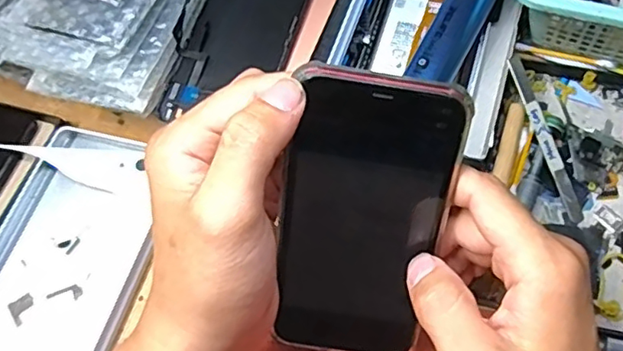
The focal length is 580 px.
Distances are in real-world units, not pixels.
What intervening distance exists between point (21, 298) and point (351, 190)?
0.836 ft

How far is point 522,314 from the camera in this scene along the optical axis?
0.229 meters

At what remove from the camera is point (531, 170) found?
35.8 centimetres

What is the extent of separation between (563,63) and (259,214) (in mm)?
268

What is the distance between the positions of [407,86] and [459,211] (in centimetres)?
7.2

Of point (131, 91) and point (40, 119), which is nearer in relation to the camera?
point (131, 91)

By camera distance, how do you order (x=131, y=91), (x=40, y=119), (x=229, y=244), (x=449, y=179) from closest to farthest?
(x=229, y=244)
(x=449, y=179)
(x=131, y=91)
(x=40, y=119)

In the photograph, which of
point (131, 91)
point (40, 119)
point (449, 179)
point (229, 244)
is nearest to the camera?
point (229, 244)

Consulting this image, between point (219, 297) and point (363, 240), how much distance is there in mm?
74

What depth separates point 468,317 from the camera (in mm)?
228

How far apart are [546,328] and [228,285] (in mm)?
126

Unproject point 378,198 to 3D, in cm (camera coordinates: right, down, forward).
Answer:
(3.2, 1.0, 26.0)

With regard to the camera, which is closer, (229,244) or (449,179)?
(229,244)

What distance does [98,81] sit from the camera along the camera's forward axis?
36.8 centimetres

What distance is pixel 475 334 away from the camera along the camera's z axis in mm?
224

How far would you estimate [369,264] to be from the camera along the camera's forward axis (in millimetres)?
275

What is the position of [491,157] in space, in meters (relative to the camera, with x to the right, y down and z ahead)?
(0.114, -0.011, 0.355)

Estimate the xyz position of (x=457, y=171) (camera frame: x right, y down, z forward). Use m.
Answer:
(0.066, -0.002, 0.252)

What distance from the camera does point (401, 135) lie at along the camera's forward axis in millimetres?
245

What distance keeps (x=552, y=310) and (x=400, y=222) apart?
7.6 centimetres

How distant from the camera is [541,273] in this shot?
0.742 feet

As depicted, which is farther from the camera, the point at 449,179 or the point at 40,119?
the point at 40,119

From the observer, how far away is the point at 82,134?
1.466ft
